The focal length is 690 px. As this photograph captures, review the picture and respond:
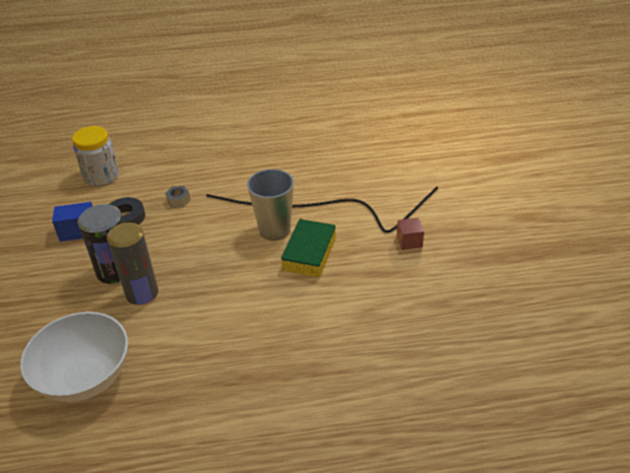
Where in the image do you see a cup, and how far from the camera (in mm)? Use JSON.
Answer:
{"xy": [273, 207], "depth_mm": 1140}

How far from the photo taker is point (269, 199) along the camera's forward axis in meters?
1.12

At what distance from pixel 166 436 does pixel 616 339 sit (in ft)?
2.16

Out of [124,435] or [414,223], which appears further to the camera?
[414,223]

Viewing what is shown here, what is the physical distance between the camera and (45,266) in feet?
3.85

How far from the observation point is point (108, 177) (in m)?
1.32

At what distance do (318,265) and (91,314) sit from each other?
0.35 m

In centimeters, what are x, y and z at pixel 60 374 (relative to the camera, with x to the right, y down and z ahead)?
(-36.6, 19.9, 99.9)

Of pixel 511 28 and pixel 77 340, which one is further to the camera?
pixel 511 28

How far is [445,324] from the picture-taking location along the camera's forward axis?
105.1 cm

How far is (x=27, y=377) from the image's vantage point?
939 mm

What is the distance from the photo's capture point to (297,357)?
3.328 feet

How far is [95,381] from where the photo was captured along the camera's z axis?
0.99 metres

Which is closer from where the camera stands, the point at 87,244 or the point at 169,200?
the point at 87,244

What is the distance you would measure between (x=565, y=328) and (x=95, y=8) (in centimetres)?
154.0

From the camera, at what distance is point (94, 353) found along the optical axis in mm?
1025

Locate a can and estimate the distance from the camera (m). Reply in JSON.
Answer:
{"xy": [97, 239], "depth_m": 1.065}

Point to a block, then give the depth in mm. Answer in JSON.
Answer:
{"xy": [409, 234], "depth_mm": 1151}

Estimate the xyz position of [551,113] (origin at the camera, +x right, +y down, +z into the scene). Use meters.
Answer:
(0.501, -0.259, 1.468)

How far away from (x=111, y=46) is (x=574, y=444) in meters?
1.43
